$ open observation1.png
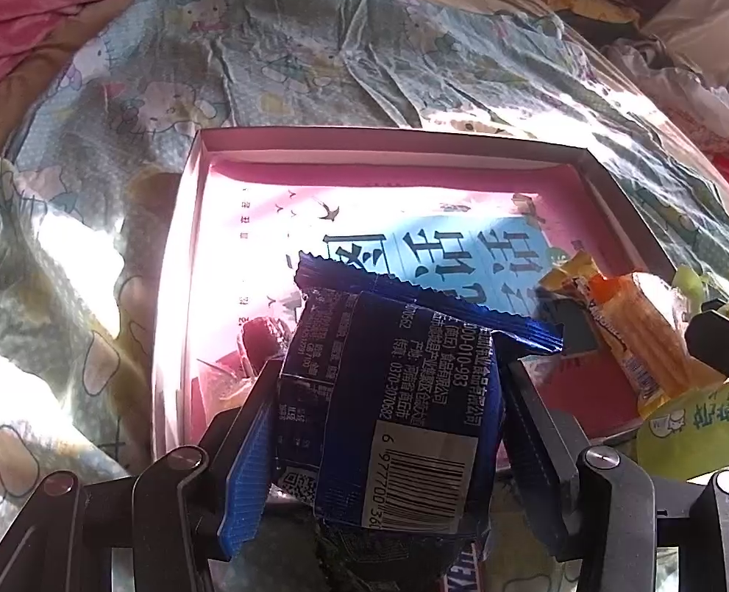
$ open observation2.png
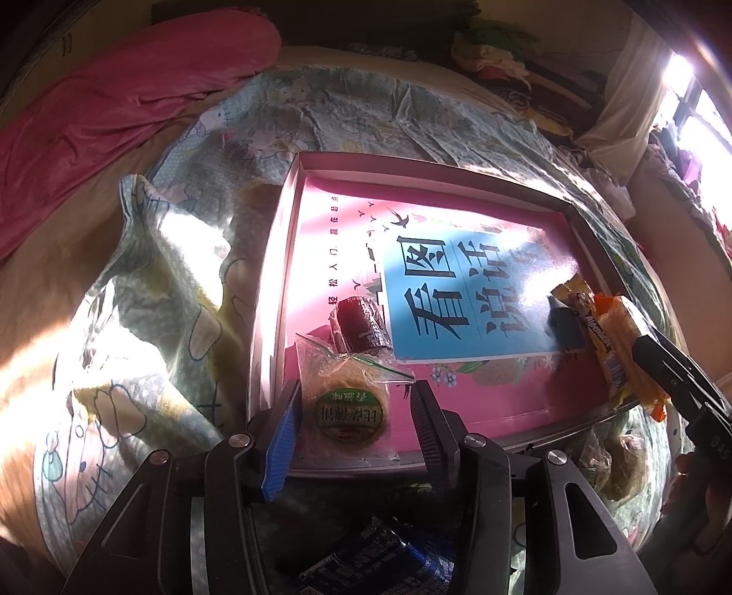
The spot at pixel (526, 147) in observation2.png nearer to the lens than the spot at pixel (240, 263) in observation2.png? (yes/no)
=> no
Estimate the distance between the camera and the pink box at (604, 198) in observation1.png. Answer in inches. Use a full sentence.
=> The picture puts the pink box at (604, 198) in observation1.png at a depth of 12.4 inches.
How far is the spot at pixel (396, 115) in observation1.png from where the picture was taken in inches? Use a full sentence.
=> Seen from the camera, the spot at pixel (396, 115) in observation1.png lies at a depth of 14.4 inches.
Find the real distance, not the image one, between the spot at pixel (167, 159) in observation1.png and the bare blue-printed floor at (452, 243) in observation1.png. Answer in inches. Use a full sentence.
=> The direct distance between the spot at pixel (167, 159) in observation1.png and the bare blue-printed floor at (452, 243) in observation1.png works out to 7.8 inches.
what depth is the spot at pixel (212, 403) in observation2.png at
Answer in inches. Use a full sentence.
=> Looking through the camera, the spot at pixel (212, 403) in observation2.png is about 4.7 inches away.
